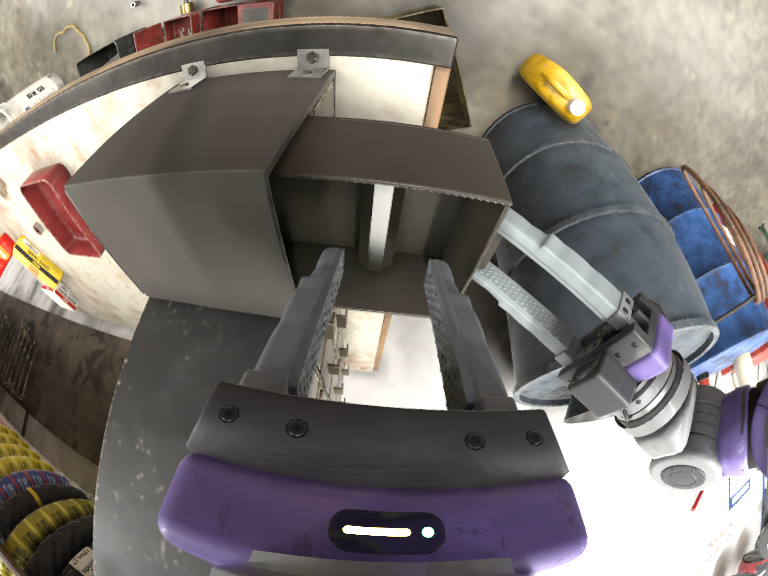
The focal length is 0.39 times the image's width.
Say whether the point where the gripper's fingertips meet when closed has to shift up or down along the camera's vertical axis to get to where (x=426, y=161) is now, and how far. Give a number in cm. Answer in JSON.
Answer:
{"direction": "up", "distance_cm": 5.2}

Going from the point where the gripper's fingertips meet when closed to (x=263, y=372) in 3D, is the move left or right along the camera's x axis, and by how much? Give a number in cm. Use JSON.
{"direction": "left", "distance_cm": 3.3}

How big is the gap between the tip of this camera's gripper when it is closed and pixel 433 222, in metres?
0.09

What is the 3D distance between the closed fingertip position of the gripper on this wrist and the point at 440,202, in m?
0.08

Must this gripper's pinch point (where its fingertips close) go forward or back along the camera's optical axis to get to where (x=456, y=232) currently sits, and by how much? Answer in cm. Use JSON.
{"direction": "forward", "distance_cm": 5.5}

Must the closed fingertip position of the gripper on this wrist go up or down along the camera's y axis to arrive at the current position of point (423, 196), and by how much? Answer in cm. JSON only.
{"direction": "up", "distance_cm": 5.5}

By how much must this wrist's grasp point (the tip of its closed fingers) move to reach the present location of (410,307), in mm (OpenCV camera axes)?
(20, 27, 66)

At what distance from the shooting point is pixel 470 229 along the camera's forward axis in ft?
0.62

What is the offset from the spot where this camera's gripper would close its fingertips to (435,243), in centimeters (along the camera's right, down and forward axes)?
(4.4, -2.6, 8.4)

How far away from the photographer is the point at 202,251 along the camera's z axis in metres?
0.16

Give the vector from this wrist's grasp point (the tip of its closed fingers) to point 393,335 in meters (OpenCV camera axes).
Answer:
(0.029, 0.162, 0.762)

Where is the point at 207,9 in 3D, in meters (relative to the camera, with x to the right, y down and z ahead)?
(-0.519, -0.819, 0.485)

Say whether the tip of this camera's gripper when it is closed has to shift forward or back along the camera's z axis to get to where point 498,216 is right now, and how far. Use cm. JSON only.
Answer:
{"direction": "back", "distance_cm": 2.6}

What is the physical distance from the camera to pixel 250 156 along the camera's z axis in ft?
0.39

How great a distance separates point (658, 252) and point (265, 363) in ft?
2.30

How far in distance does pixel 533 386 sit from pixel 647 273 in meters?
0.39

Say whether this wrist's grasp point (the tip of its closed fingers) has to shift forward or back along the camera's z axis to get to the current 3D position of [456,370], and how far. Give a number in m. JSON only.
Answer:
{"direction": "back", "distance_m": 0.076}

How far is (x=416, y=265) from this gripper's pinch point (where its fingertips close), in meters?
0.09

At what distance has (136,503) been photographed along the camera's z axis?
0.422 feet

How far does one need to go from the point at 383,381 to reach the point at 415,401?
0.365 ft
